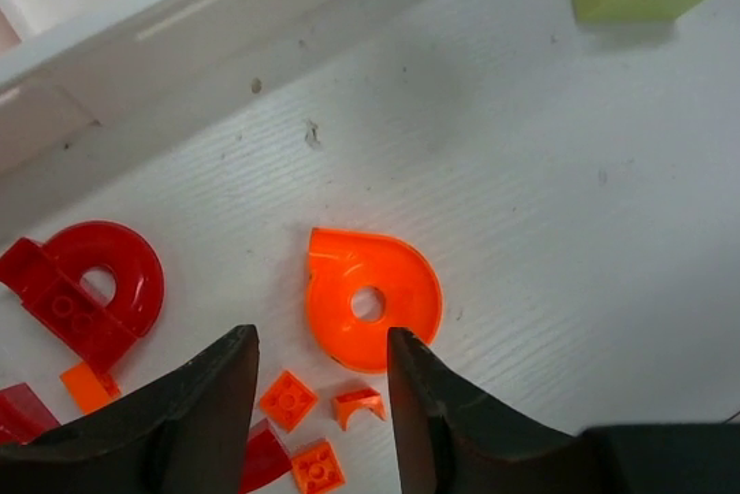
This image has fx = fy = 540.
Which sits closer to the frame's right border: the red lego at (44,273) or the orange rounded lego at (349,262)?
The orange rounded lego

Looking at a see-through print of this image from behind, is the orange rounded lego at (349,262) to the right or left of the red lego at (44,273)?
Left

